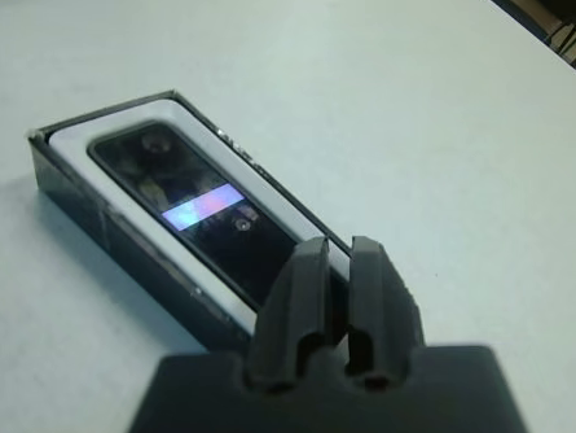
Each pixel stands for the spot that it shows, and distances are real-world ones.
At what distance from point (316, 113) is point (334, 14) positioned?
13.3cm

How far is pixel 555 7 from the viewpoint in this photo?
2232mm

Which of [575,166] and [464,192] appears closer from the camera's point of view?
[464,192]

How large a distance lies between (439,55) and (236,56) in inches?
8.17

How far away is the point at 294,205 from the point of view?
0.419ft

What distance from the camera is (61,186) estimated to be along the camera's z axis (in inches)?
4.48

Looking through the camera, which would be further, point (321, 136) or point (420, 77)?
point (420, 77)

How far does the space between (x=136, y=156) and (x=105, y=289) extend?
39mm

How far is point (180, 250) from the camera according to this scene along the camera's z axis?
10.4 cm

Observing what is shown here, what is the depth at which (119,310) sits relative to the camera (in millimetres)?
109

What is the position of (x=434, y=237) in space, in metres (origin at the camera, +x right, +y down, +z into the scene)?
(0.069, 0.010, 0.176)

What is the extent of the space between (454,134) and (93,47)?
20.6cm

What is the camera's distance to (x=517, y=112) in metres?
0.329

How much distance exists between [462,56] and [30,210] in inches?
14.51

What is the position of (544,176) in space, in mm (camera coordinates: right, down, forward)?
(188, -30, 267)

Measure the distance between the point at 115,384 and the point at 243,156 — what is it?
0.077 metres

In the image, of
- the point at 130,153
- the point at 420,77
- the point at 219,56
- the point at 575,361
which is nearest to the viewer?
the point at 130,153

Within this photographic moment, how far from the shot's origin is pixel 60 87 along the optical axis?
6.14 inches

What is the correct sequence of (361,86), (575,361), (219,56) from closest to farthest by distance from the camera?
(575,361) < (219,56) < (361,86)

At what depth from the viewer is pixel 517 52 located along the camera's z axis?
0.445m

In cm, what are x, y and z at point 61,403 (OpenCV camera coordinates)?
(-5.2, 4.3, 9.1)

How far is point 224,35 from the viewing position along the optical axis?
22.0 centimetres

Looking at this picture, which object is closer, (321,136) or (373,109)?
(321,136)
